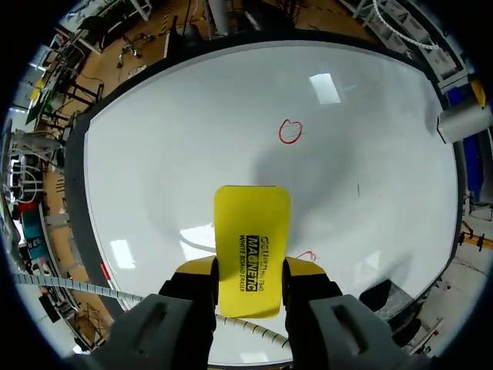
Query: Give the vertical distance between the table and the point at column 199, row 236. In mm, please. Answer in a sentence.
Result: It's 0 millimeters up.
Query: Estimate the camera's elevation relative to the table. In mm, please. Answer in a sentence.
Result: The camera is at 179 millimeters.
